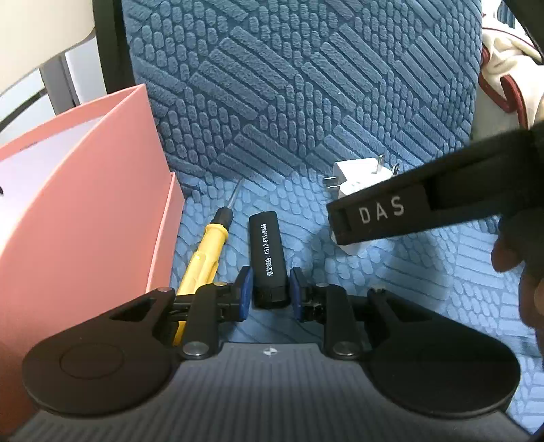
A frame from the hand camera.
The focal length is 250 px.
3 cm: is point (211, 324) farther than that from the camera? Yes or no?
Yes
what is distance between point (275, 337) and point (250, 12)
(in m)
Approximately 0.240 m
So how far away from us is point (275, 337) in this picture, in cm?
Approximately 15.0 cm
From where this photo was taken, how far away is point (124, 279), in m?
Approximately 0.120 m
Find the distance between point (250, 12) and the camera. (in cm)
Approximately 16.0 cm
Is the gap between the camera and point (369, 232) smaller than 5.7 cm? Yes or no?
No
